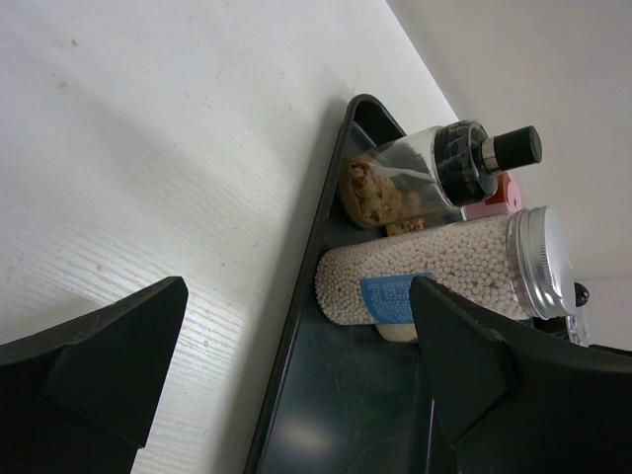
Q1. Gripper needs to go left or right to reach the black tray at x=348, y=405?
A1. Right

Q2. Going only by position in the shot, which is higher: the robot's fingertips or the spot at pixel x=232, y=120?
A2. The spot at pixel x=232, y=120

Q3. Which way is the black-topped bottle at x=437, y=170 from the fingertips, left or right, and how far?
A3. Right by 9.2 cm

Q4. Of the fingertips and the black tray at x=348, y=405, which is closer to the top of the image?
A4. The fingertips

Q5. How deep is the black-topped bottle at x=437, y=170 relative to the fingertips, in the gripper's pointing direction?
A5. 12.0 cm

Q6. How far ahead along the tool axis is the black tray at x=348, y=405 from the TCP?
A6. 0.5 cm

